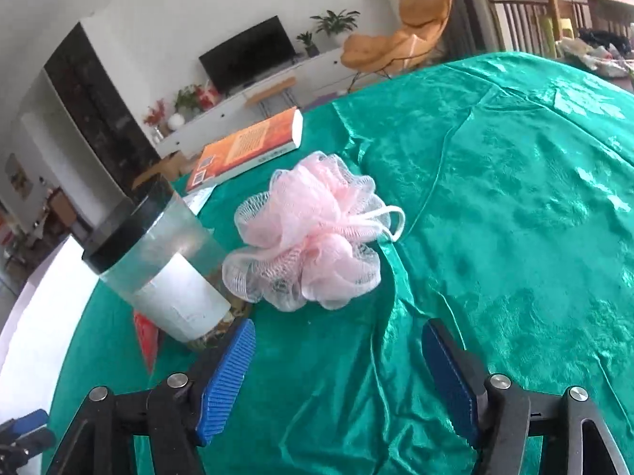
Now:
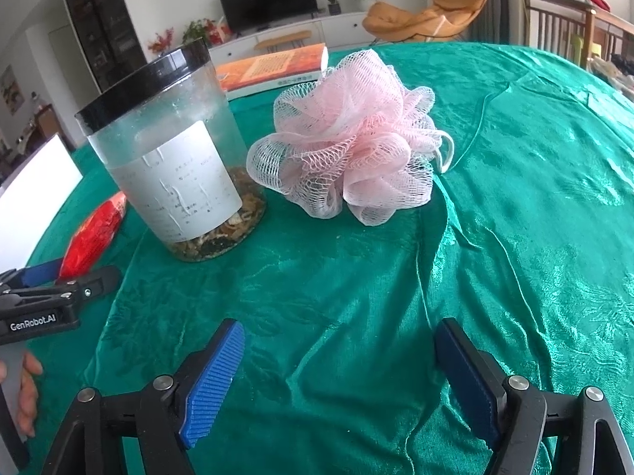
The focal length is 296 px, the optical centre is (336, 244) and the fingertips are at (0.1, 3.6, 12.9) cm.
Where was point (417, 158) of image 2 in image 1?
[363, 246]
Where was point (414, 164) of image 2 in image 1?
[362, 251]
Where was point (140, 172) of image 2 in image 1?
[145, 299]
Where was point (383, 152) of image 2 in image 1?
[329, 253]
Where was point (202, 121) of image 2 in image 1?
[180, 252]
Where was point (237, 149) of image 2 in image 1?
[216, 262]
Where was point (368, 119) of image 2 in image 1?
[310, 227]
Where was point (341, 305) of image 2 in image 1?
[315, 381]
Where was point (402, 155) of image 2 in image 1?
[345, 253]
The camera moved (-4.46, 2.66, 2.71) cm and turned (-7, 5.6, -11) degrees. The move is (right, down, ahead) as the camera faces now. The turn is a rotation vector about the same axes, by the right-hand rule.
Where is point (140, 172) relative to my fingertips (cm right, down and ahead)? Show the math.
In image 1: (145, 299)
Lens distortion: too large to triangulate
Depth ≈ 12.1 cm
Right of the camera ≈ -9.8 cm
Down from the camera ≈ -3.6 cm
From the fingertips = (right, down, depth) − fingertips = (-9.8, -3.6, 12.1) − (0.1, 3.6, 12.9) = (-9.9, -7.2, -0.8) cm
If I closed now, would that point be between the fingertips? no
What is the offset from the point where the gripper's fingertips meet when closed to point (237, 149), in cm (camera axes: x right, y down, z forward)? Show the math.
In image 1: (216, 262)
Lens distortion: small
With the camera's turn undone = (216, 262) rotated by (7, -5.6, 11) degrees = (182, 199)
Parallax in x = 182 − 237 = -55 px
Pixels from centre = 182 − 336 = -154 px
Depth = (focal length × move right − pixels from centre × move ahead) / parallax = (296 × (-4.46) − (-154) × 2.71) / (-55) = (-1320.16 − (-417.34)) / (-55) = -902.82 / (-55) = 16.4 cm
Right of the camera ≈ -5.9 cm
Down from the camera ≈ -5.7 cm
From the fingertips = (right, down, depth) − fingertips = (-5.9, -5.7, 16.4) − (0.1, 3.6, 12.9) = (-6.0, -9.3, 3.5) cm
If I closed now, would that point be between the fingertips? no
